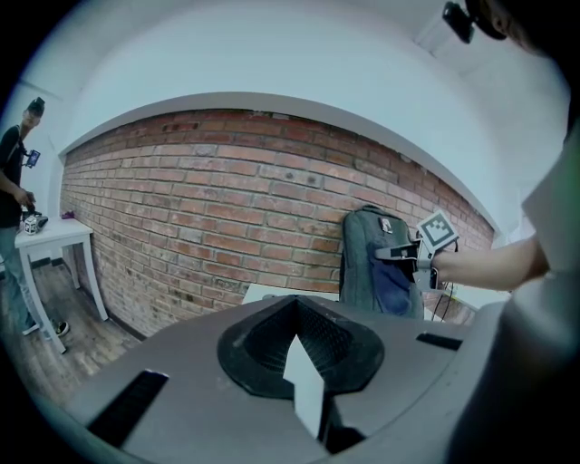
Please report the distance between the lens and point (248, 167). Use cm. 47.1 cm.
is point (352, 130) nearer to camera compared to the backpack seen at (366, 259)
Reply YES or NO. NO.
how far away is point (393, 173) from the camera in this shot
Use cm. 51.0 cm.
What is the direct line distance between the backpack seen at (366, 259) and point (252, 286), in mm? 407 mm.
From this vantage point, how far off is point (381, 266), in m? 0.293 m.
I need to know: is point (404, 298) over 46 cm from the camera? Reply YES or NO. NO.
